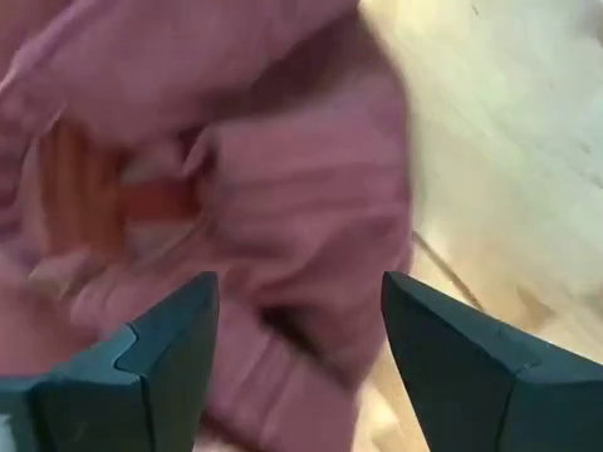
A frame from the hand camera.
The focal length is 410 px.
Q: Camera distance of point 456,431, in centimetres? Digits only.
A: 7.5
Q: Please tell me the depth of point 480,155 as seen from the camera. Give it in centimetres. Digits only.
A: 14.0
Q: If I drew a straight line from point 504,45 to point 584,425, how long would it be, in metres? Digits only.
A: 0.127
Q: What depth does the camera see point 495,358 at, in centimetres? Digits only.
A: 6.4
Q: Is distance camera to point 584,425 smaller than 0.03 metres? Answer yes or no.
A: no
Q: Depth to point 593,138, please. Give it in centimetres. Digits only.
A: 12.9
